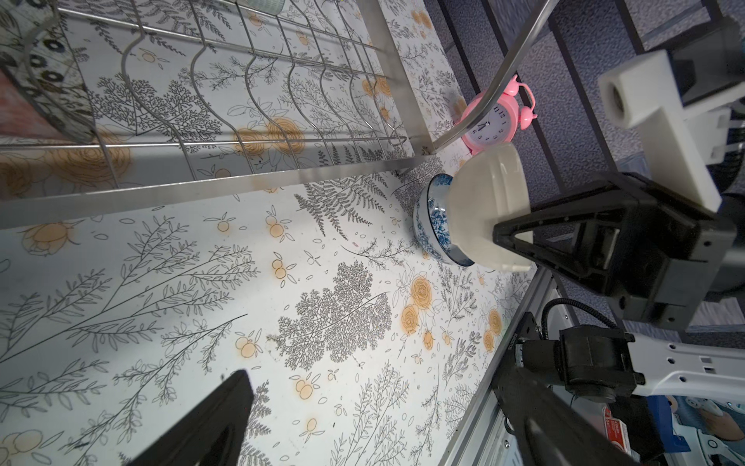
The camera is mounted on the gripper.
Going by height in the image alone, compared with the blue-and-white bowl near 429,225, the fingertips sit lower.
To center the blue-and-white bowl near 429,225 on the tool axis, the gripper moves 6.2 centimeters to the right and 4.4 centimeters down.
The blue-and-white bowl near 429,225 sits 30.5 centimeters from the camera.
